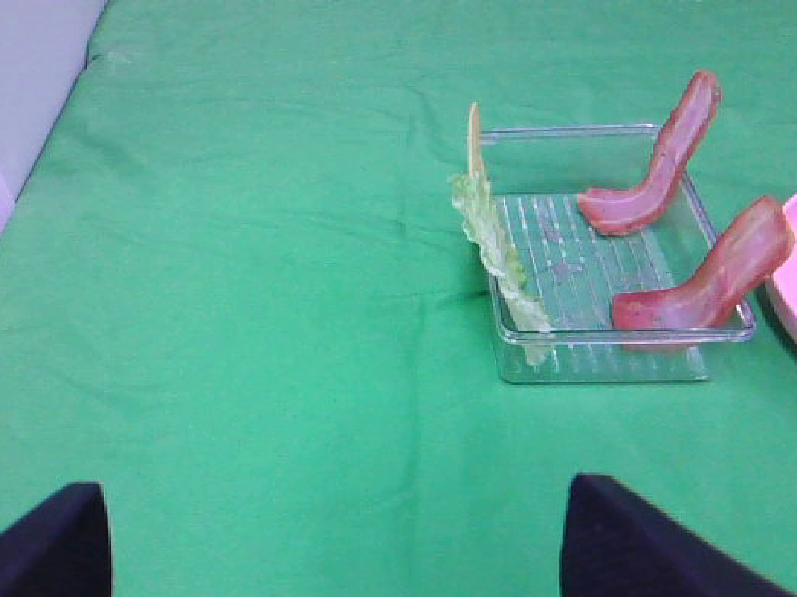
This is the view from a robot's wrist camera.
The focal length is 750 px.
Give the lateral move that would center the gripper on the pink plate located at x=796, y=289. Reply in plain English. -> Best guess: 0.283 m to the right.
Determine if the end effector, advanced 0.24 m along its pointing direction, would still be short of the pink plate located at x=796, y=289. (yes/no) -> Yes
